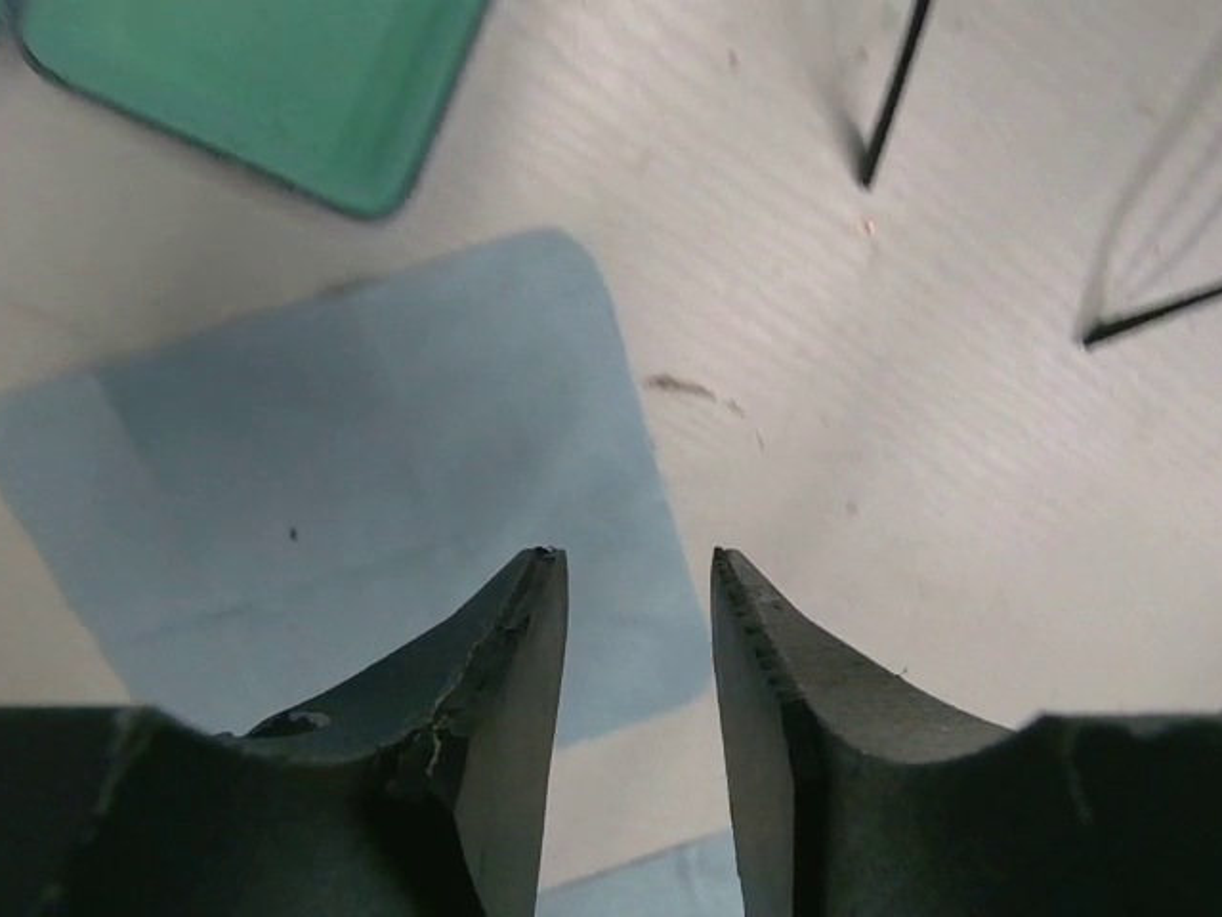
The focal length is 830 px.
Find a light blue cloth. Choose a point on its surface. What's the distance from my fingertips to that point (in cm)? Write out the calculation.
Where the fingertips would meet: at (637, 569), depth ≈ 14.9 cm
Light blue cloth: at (338, 459), depth ≈ 18.7 cm
Ahead = object depth - fingertip depth = 18.7 - 14.9 = 3.8 cm
Right of the fingertips ≈ -6.8 cm
Down from the fingertips ≈ -2.0 cm
Straight-line distance = sqrt(ahead^2 + right^2 + down^2) = sqrt(3.8^2 + (-6.8)^2 + (-2.0)^2) = 8.0 cm
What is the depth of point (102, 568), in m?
0.186
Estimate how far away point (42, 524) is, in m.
0.180
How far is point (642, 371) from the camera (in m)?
0.192
